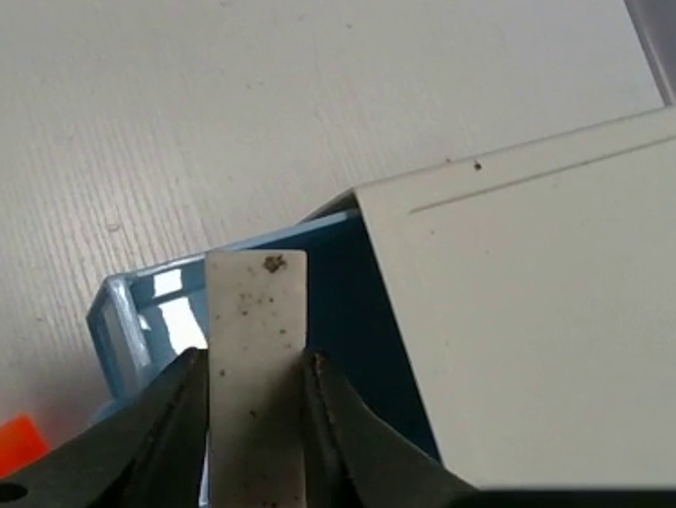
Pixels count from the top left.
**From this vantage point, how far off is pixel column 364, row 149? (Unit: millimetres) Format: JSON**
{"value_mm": 367}

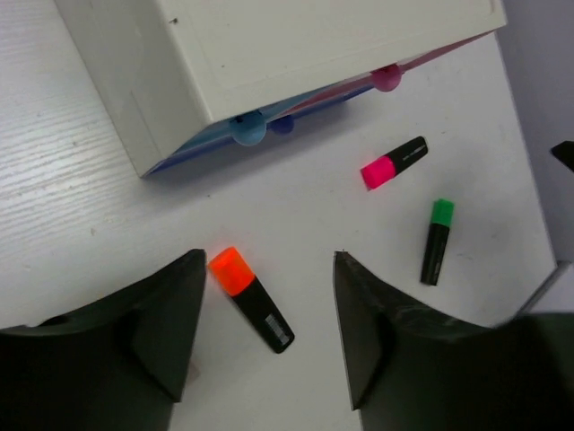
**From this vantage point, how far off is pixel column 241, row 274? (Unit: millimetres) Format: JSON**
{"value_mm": 288}

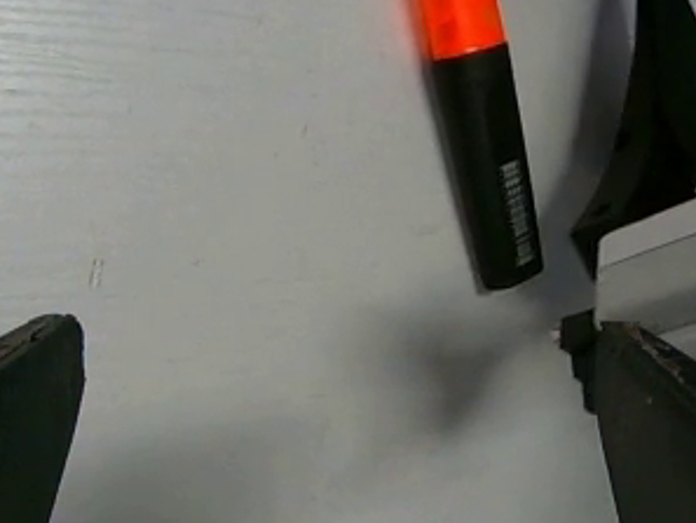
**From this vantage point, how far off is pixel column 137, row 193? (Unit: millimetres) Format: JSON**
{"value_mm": 218}

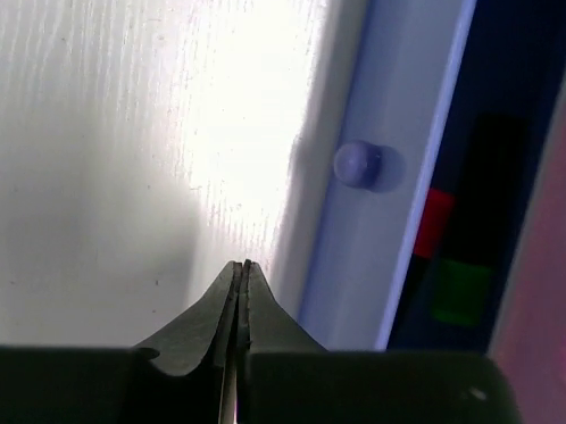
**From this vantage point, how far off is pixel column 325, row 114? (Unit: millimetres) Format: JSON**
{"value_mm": 212}

